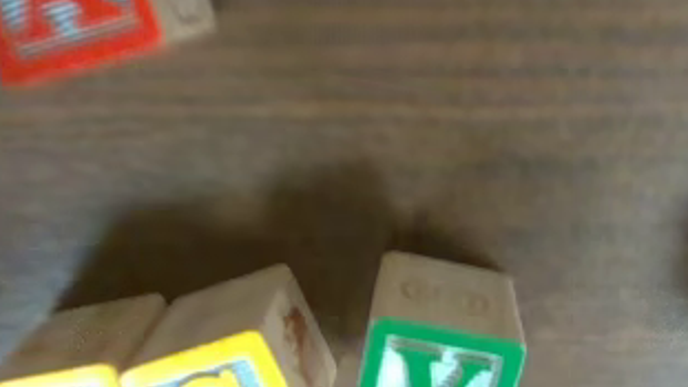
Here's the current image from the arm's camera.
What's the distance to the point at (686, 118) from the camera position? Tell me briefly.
Somewhere near 14.7 centimeters.

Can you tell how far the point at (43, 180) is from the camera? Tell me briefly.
17.1 centimeters from the camera.

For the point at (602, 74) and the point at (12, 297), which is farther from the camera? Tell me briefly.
The point at (12, 297), it's more distant.

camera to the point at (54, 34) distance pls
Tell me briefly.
Somewhere near 12.6 centimeters.

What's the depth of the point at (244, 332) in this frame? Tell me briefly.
Estimated at 14.3 centimeters.

